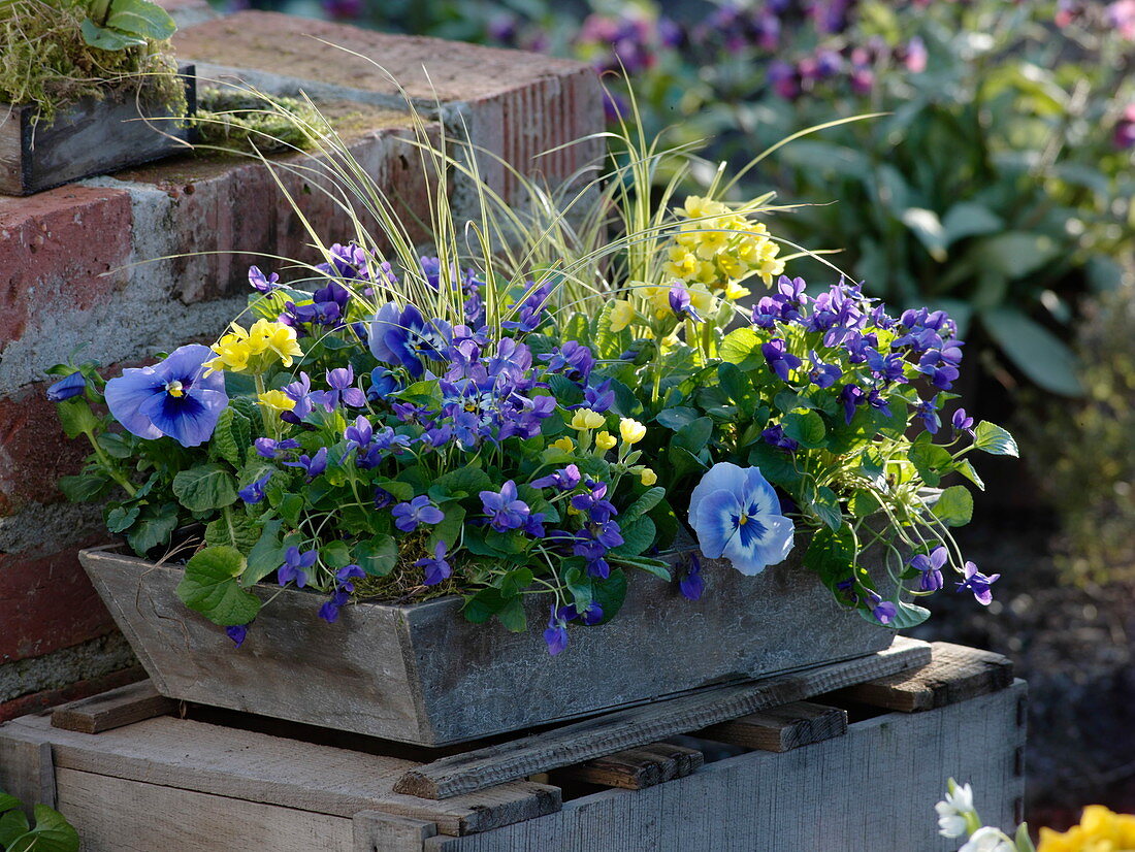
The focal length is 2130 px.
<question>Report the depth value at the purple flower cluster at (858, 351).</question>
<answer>Approx. 101.8 centimetres</answer>
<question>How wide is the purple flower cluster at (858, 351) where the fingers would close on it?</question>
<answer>Approx. 10.1 centimetres</answer>
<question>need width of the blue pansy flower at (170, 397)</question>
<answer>Approx. 5.6 centimetres</answer>
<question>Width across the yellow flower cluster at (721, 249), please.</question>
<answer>Approx. 5.8 centimetres</answer>
